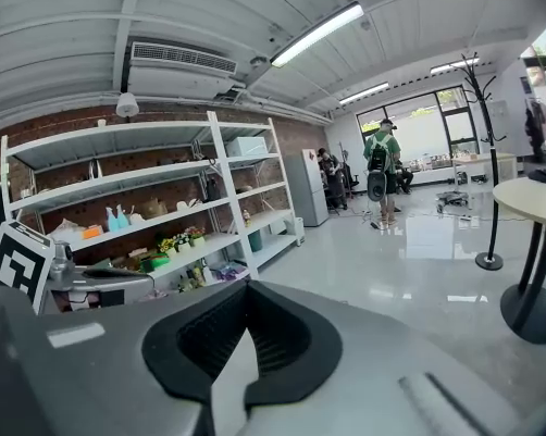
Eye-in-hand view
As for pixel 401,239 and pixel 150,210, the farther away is pixel 401,239.
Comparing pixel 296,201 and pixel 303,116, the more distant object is pixel 303,116.
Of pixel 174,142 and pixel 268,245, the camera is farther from pixel 268,245.
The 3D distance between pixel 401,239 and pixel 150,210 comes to 2.9 m.
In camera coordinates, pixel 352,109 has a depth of 4.3 m.
